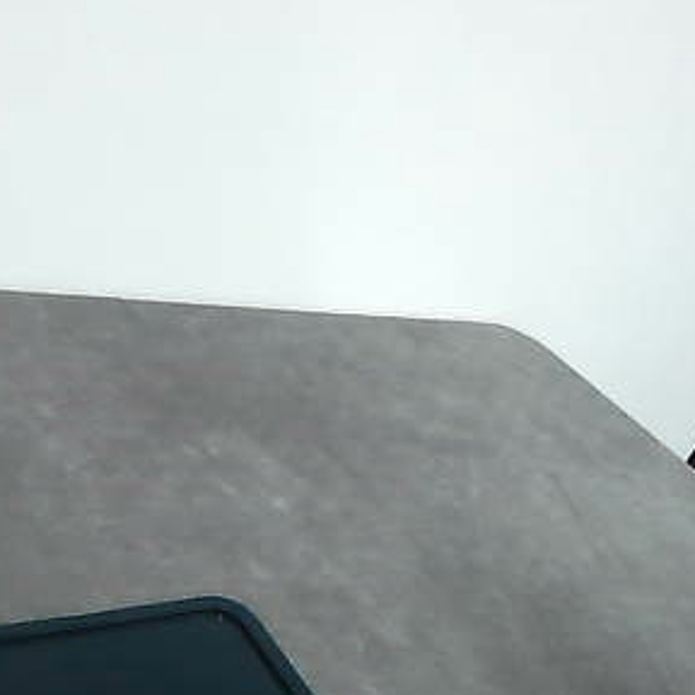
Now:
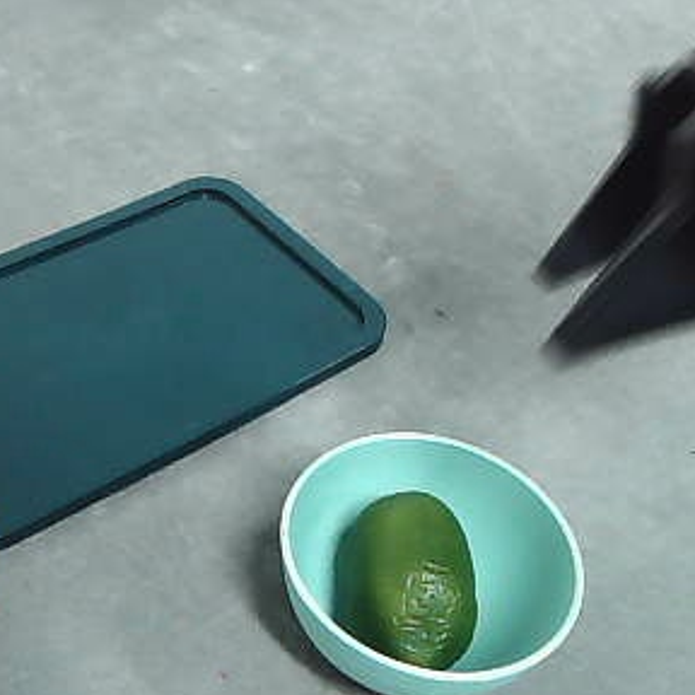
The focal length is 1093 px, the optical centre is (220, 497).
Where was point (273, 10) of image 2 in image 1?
[308, 457]
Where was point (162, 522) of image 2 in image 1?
out of view
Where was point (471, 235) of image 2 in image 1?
out of view
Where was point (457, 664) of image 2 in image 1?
out of view
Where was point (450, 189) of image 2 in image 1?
[445, 671]
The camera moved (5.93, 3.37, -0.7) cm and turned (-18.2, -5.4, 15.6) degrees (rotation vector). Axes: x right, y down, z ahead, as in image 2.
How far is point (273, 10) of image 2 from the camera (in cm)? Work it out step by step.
Match in image 1: (308, 457)
Lens distortion: small
Corrected for the turn = (308, 457) rotated by (18.2, 5.4, -15.6) degrees = (357, 55)
Parallax in x = 357 − 273 = 84 px
Pixels from centre = 357 − 220 = 137 px
Depth = (focal length × move right − pixels from centre × move ahead) ÷ parallax = (1093 × 5.93 − 137 × (-0.7)) ÷ 84 = (6481.49 − (-95.9)) ÷ 84 = 6577.39 ÷ 84 = 78.3 cm
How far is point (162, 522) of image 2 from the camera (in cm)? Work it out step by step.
Match in image 1: out of view, so can't triangulate
Depth by eye ≈ 49.7 cm
